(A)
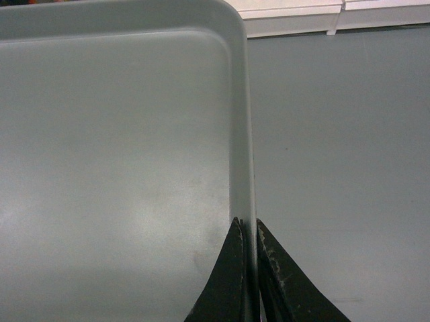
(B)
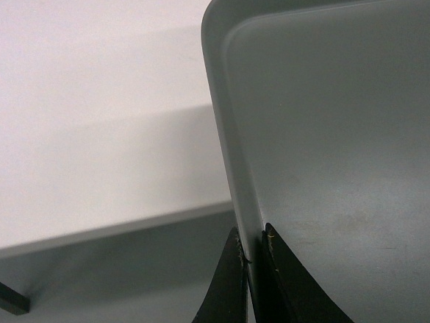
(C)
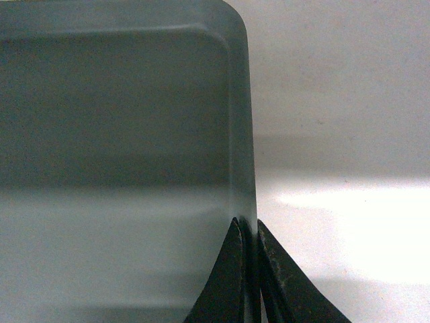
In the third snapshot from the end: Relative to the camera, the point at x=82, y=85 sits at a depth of 5.6 inches.
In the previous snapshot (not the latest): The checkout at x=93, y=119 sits 9.8 inches from the camera.
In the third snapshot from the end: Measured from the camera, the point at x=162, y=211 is 4.4 inches away.
